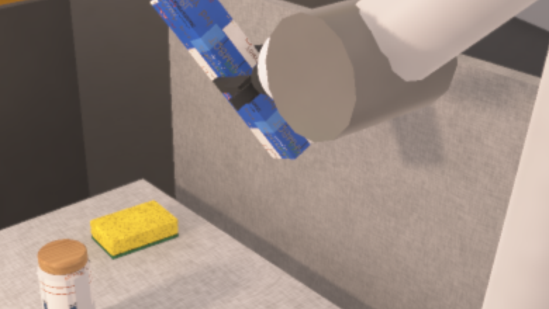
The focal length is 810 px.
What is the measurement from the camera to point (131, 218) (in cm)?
113.7

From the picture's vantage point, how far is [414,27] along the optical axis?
523 mm

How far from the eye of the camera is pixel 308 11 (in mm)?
545

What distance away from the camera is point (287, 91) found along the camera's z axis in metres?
0.58

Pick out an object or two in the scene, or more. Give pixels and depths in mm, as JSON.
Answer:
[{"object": "sponge", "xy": [134, 229], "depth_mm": 1110}, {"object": "box", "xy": [224, 56], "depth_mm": 785}, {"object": "jar", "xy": [68, 295], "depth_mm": 875}]

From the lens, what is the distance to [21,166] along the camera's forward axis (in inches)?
54.78

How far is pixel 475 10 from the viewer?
50.7cm
